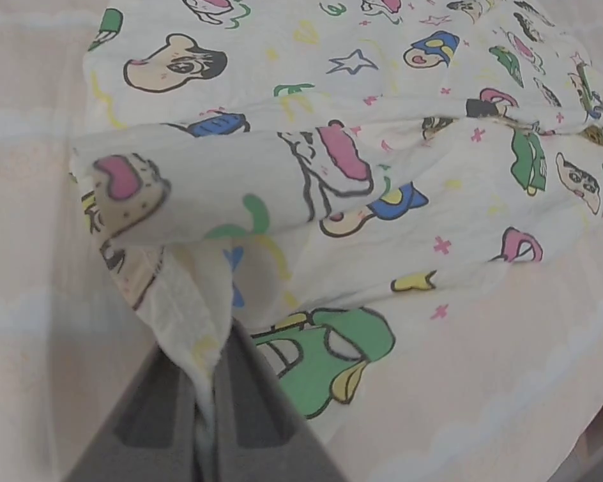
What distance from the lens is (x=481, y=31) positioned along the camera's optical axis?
25.9 centimetres

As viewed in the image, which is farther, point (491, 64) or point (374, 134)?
point (491, 64)

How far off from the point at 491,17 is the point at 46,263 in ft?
1.35

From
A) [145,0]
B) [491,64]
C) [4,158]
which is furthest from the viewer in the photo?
[491,64]

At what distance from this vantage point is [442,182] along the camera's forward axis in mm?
155

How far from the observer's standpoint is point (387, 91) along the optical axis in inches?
6.55

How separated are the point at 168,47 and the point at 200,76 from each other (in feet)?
0.09

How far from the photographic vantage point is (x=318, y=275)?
0.389ft

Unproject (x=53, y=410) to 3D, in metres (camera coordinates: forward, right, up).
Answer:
(0.084, -0.072, -0.060)

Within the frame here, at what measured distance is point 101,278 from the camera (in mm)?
100

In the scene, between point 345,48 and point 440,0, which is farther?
point 440,0

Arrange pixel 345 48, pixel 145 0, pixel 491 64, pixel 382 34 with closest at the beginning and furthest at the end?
pixel 145 0, pixel 345 48, pixel 382 34, pixel 491 64

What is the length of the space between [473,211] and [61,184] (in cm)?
18.0

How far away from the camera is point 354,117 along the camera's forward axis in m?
0.14

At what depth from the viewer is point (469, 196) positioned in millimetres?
159

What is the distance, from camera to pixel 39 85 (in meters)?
0.11

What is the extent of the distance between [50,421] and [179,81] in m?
0.14

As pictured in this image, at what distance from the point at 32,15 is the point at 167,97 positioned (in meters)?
0.11

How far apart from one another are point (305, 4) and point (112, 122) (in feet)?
0.50

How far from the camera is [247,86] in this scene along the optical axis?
0.433ft

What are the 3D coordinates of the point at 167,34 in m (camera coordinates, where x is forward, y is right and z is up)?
(0.131, -0.062, 0.100)

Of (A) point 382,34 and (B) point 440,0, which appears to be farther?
(B) point 440,0

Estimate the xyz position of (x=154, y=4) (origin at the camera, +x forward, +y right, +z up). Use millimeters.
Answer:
(135, -74, 126)
